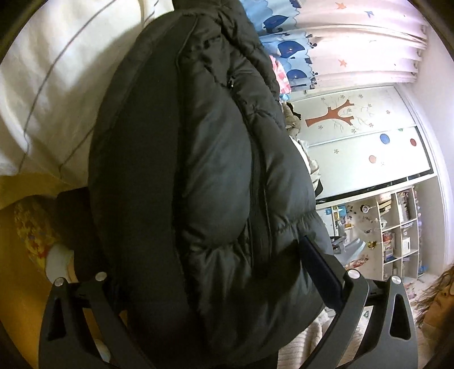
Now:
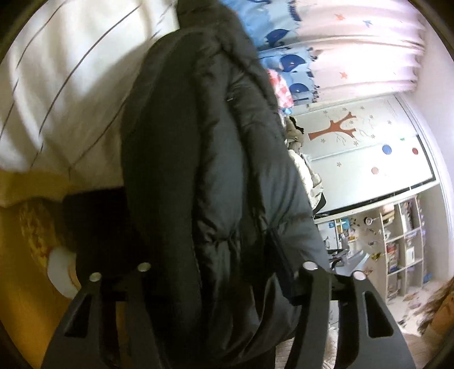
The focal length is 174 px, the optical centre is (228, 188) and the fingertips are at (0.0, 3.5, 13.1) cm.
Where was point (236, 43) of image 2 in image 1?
[239, 26]
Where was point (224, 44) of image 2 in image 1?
[225, 28]
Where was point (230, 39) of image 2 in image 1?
[232, 22]
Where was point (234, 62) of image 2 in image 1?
[235, 46]
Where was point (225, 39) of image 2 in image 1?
[227, 22]
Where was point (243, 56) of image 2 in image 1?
[247, 41]
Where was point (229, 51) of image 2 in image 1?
[231, 35]
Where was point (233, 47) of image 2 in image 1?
[236, 31]
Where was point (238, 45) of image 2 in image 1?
[241, 29]
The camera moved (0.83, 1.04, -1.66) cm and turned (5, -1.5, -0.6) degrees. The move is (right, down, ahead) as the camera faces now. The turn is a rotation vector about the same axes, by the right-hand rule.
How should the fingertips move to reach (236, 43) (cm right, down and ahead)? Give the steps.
Same point in image 1: (239, 26)
Lens distortion: too large to triangulate
Depth by eye ≈ 15.8 cm
Right of the camera ≈ 1.0 cm
Down from the camera ≈ -17.8 cm
From the fingertips = (right, down, depth) - fingertips = (1.0, -17.8, 15.8) - (0.0, 3.5, 13.1) = (1.0, -21.3, 2.7) cm
Is that point where the fingertips would close? no
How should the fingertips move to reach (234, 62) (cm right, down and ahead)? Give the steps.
Same point in image 1: (235, 46)
Lens distortion: too large to triangulate
Depth by eye ≈ 17.0 cm
Right of the camera ≈ 0.8 cm
Down from the camera ≈ -15.2 cm
From the fingertips = (right, down, depth) - fingertips = (0.8, -15.2, 17.0) - (0.0, 3.5, 13.1) = (0.8, -18.7, 3.9) cm
Is that point where the fingertips would close? no
